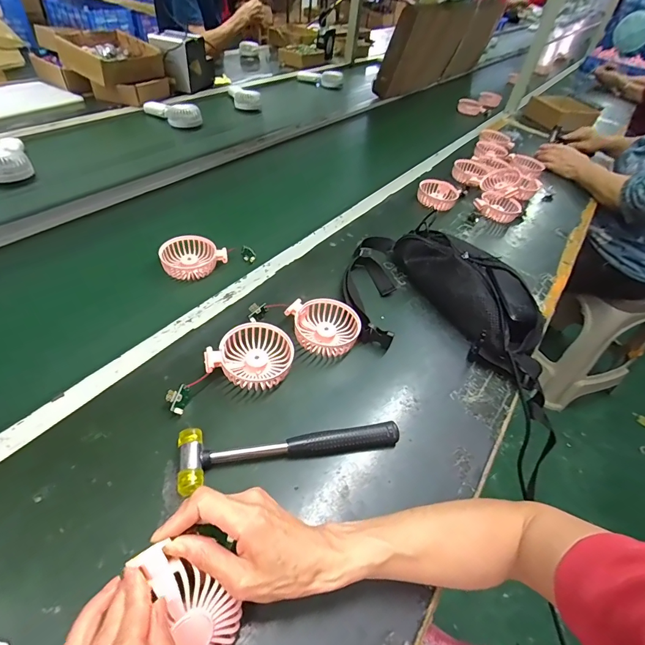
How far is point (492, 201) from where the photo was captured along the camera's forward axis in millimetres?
887

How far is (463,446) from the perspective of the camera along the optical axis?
0.460 m

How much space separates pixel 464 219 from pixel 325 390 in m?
0.554

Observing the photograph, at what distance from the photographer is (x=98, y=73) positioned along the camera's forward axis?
40.42 inches

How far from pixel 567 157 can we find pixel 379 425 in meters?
1.070

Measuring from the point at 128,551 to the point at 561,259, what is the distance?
2.884 ft

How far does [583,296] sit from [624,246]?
0.208 m

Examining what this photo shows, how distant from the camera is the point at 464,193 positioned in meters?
0.899

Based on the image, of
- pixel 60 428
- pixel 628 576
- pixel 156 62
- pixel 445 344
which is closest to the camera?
pixel 628 576

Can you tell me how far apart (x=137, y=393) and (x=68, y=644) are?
253 millimetres

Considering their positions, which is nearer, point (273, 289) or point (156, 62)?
point (273, 289)

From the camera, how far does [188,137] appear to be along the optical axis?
3.722 ft

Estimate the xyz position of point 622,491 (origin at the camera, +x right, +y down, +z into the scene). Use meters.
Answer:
(0.924, 0.521, 1.177)

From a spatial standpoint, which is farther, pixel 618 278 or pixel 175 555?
pixel 618 278

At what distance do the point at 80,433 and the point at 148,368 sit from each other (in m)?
0.099

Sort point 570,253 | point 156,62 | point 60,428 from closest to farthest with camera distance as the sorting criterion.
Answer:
point 60,428
point 570,253
point 156,62

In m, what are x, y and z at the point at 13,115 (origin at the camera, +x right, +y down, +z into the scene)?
(-0.784, -0.523, 0.969)

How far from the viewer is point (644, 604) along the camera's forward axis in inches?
8.94

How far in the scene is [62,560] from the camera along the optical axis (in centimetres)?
32.8

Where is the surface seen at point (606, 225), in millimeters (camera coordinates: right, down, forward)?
(793, -271, 1067)

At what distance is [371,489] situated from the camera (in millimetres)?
408

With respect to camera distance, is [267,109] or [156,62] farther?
[267,109]

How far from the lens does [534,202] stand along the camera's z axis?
1041 millimetres
